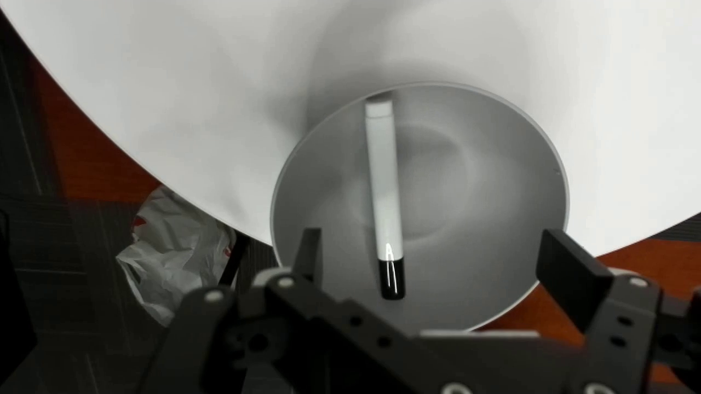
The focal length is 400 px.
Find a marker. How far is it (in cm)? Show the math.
Pixel: (386, 186)
Endpoints: (372, 199), (399, 197)
Size in the image = sqrt((399 - 372)^2 + (199 - 197)^2) = 27 px
Real size ≈ 1.8 cm
Distance from the camera = focal length * real size / size in the image = 400 * 1.8 / 27 = 26.7 cm
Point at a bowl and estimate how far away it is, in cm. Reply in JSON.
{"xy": [493, 175], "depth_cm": 27.3}
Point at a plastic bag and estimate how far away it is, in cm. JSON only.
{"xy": [181, 251], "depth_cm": 92.0}
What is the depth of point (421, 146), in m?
0.277
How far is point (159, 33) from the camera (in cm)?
24.2
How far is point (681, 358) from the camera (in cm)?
11.4
